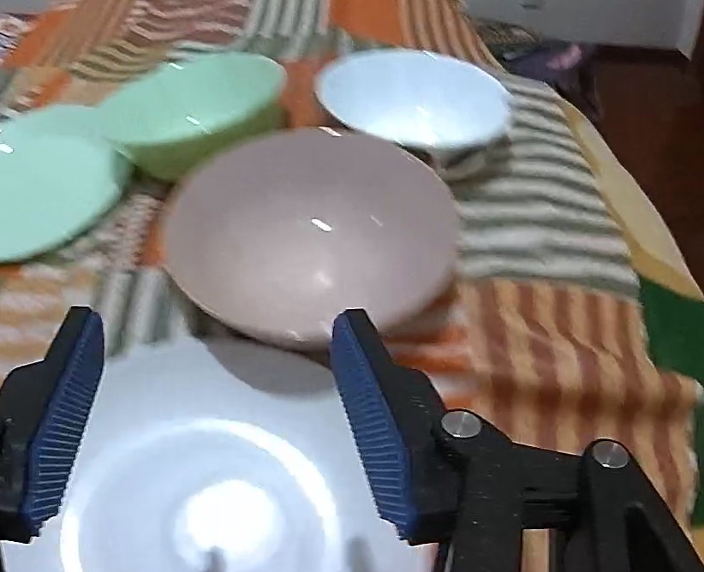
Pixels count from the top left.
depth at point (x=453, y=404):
27 centimetres.
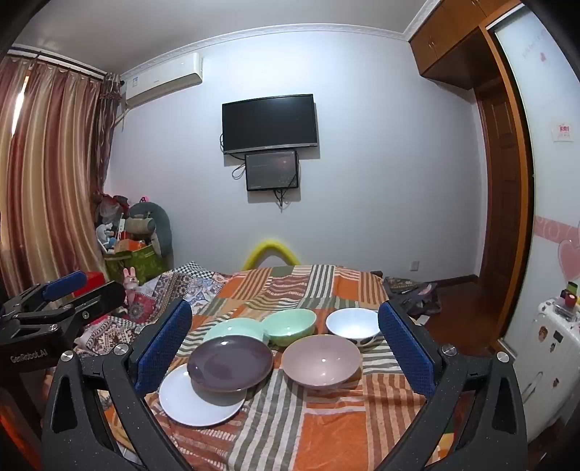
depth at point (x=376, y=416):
29 centimetres.
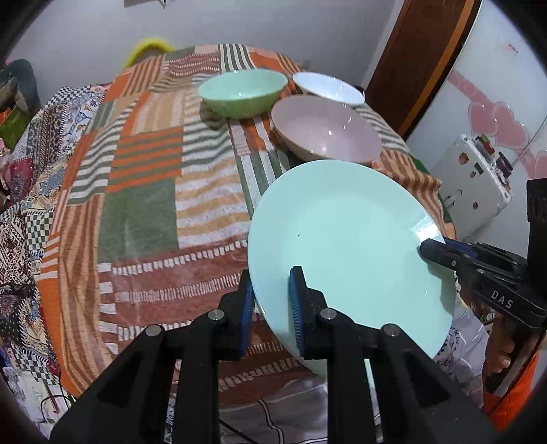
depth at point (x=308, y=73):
36 centimetres.
